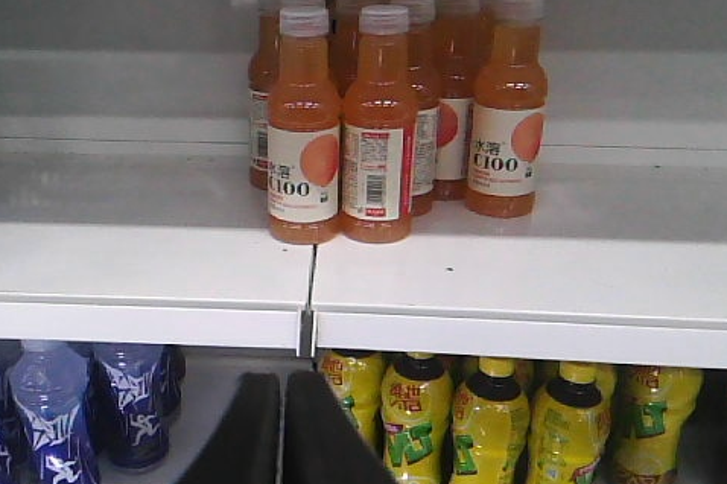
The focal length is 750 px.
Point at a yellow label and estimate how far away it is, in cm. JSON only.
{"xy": [488, 426], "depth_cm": 66.8}
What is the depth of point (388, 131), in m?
0.619
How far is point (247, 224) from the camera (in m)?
0.705
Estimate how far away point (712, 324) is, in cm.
54.0
